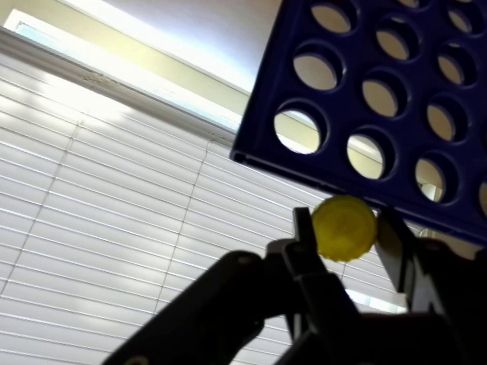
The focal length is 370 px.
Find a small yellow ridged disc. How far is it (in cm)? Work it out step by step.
Location: (343, 216)
Edge pixels: (338, 195), (351, 259)
Apparent span = √((351 - 338)² + (259 - 195)²) = 65 px
Physical span ≈ 2.6 cm
Depth = focal length · physical span / apparent span = 370 · 2.6 / 65 = 14.8 cm
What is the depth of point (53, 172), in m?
0.53
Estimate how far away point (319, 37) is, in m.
0.16
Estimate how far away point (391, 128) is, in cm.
15.7
